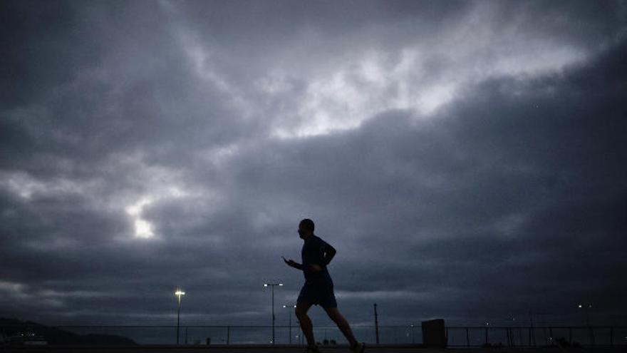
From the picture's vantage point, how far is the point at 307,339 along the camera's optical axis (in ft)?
20.5

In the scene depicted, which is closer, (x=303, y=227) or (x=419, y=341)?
(x=303, y=227)

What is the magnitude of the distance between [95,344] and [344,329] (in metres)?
24.7

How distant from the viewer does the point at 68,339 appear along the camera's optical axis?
26.6 m

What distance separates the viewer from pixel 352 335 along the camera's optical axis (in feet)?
19.6

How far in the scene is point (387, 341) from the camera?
107 feet

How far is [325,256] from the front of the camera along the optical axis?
6.30 metres

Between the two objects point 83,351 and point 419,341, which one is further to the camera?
point 419,341

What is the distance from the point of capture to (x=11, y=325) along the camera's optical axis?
78.9 ft

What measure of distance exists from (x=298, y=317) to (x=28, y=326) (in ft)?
76.0

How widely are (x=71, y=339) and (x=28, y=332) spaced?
249 centimetres

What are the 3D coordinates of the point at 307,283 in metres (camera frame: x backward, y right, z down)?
(-6.19, -0.08, 1.42)

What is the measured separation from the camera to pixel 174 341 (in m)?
27.2

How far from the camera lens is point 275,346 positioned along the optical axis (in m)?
21.3

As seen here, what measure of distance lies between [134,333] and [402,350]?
75.4 ft

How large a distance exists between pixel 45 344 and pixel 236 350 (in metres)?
20.3

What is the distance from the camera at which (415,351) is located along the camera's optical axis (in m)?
10.6

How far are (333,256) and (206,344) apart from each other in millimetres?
25052

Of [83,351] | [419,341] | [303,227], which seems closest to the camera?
[303,227]

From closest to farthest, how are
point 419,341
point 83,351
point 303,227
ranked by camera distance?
point 303,227
point 83,351
point 419,341

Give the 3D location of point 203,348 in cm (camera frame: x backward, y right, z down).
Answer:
(-1723, -408, 637)

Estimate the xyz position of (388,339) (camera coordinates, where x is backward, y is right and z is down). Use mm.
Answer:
(-32656, 5282, 11414)
